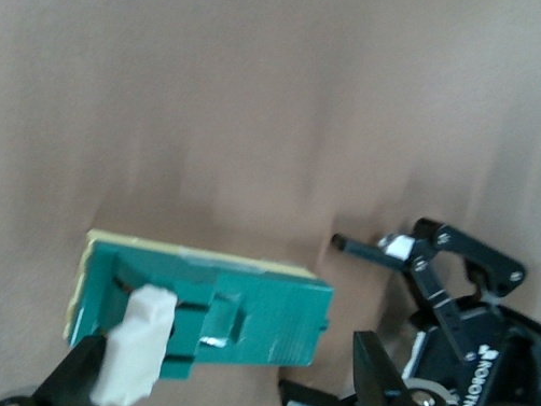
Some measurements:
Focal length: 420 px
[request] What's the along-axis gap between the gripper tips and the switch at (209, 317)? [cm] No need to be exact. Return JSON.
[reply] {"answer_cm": 2}
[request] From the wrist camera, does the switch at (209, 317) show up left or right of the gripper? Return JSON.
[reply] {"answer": "left"}
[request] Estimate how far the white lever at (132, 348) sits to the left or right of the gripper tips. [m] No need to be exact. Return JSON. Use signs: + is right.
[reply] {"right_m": -0.03}
